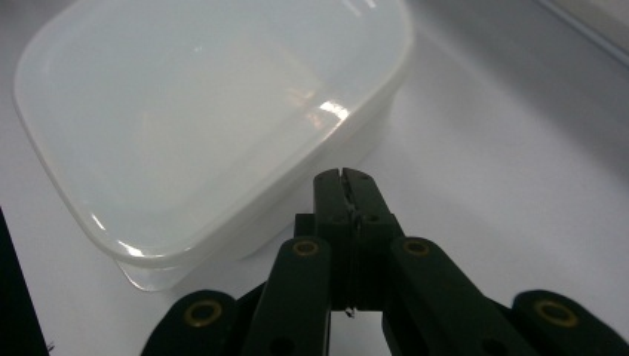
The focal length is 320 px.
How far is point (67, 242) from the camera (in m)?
0.16
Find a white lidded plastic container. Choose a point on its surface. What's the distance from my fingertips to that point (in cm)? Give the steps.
Where the fingertips would meet: at (339, 196), depth ≈ 11.2 cm
White lidded plastic container: at (201, 117), depth ≈ 10.5 cm
Forward = object depth - fingertip depth = 10.5 - 11.2 = -0.7 cm
Right of the fingertips ≈ -4.5 cm
Down from the fingertips ≈ -2.6 cm
Total distance = √(forward² + right² + down²) = √((-0.7)² + (-4.5)² + (-2.6)²) = 5.2 cm
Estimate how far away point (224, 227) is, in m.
0.09
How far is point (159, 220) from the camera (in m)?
0.10
